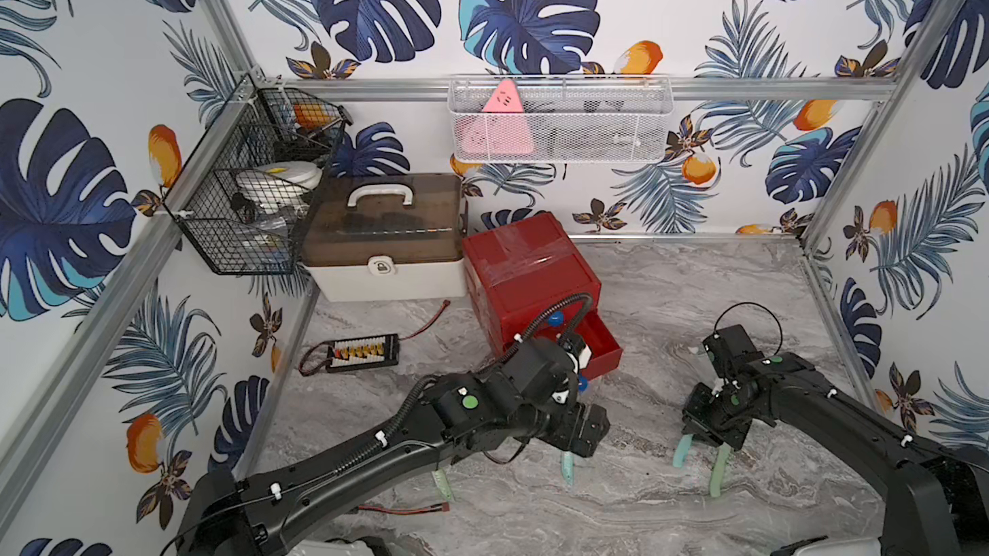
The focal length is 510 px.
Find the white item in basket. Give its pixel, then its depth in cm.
(284, 188), 81.7 cm
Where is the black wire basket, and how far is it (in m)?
(245, 204), 0.845 m
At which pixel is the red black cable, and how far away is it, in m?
(443, 506), 0.847 m
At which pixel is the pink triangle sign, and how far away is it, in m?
(506, 101), 0.901 m
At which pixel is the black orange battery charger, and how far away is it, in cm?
(362, 353), 101.3 cm
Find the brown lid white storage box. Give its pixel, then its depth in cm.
(383, 237), 102.1 cm
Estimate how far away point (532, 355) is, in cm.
55.9
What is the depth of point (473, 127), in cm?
93.9
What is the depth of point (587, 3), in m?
0.84
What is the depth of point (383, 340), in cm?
103.4
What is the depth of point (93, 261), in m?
0.62
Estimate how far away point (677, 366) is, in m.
1.02
